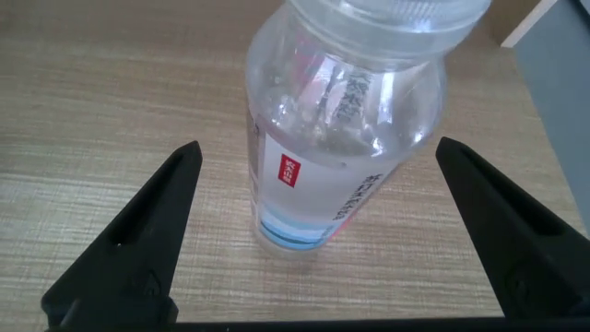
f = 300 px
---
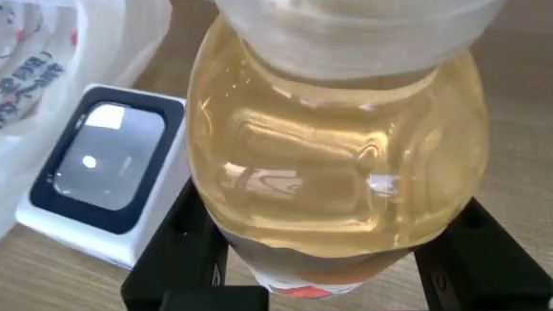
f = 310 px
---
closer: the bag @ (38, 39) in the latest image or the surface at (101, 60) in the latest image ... The surface at (101, 60) in the latest image.
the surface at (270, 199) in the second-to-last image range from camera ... 0.111m.
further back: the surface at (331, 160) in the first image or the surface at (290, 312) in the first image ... The surface at (290, 312) in the first image.
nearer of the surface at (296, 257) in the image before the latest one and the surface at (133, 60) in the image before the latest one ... The surface at (296, 257) in the image before the latest one.
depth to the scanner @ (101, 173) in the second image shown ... 0.196m.
